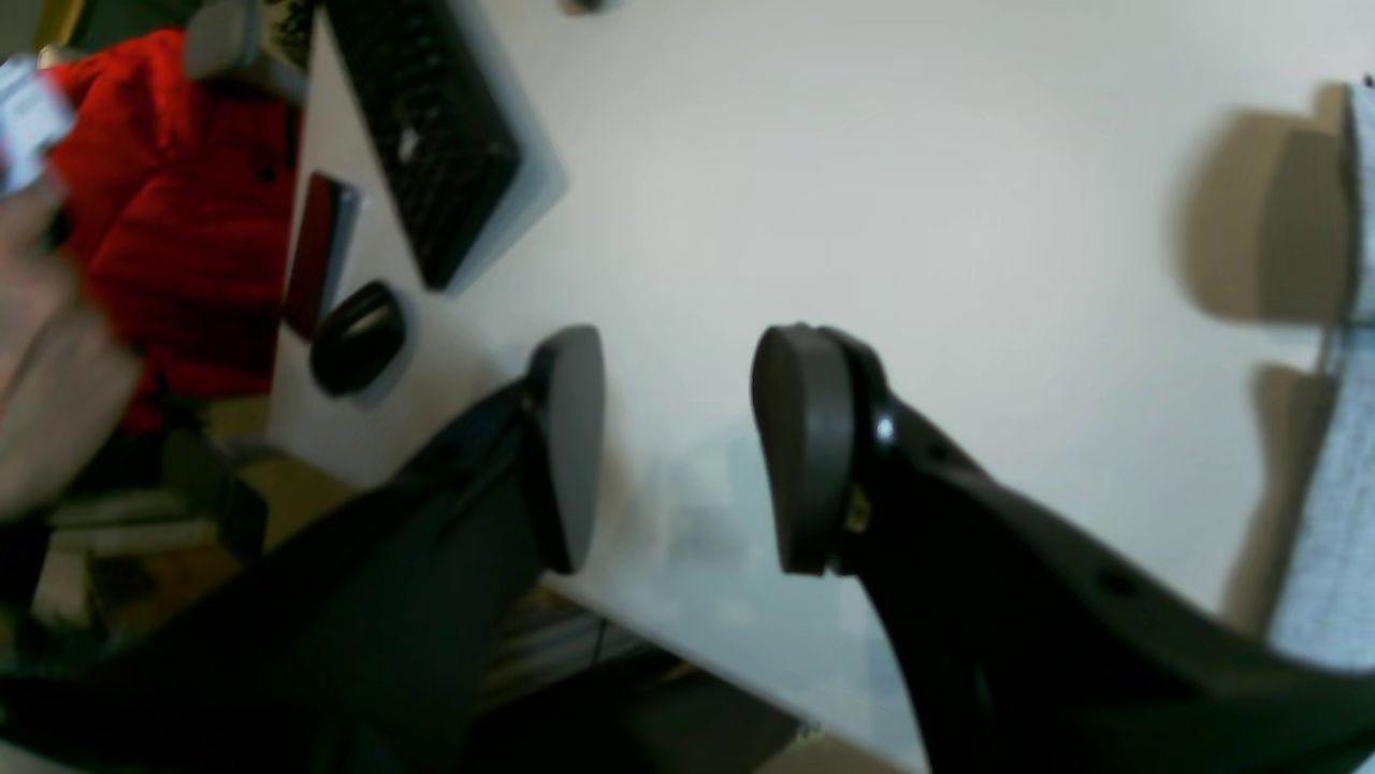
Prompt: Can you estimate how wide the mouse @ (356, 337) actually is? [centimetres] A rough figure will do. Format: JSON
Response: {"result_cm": 6}

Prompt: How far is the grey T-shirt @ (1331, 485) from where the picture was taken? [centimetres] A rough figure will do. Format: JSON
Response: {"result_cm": 16}

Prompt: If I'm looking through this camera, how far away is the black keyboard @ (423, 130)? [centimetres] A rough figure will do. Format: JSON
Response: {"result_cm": 38}

